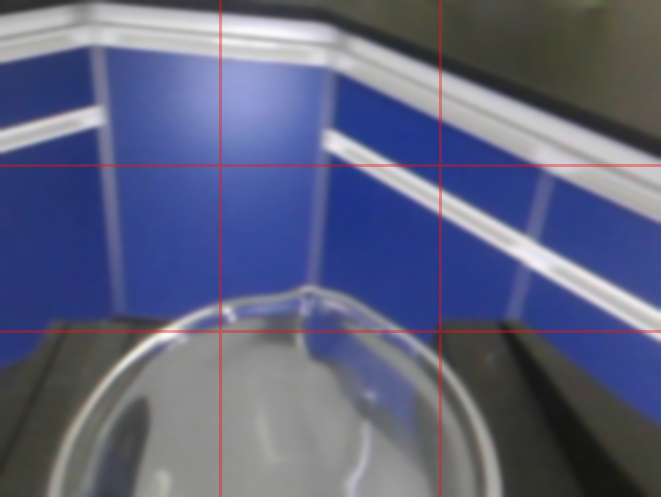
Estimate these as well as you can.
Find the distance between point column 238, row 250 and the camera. Seen from the camera, point column 238, row 250 lies at a depth of 132.1cm.
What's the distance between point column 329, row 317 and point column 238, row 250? The distance of point column 329, row 317 from point column 238, row 250 is about 121.4cm.
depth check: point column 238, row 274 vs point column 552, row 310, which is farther Of point column 238, row 274 and point column 552, row 310, the camera is farther from point column 238, row 274.
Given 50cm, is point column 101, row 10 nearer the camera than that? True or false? False.
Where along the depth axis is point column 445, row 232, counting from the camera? Point column 445, row 232 sits 109.9cm from the camera.
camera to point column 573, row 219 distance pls From the viewpoint of this photo, point column 573, row 219 is 95.0cm away.
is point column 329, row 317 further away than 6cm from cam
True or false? True.
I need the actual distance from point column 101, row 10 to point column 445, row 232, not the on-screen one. From point column 101, row 10 to point column 445, row 232 it is 60.7cm.
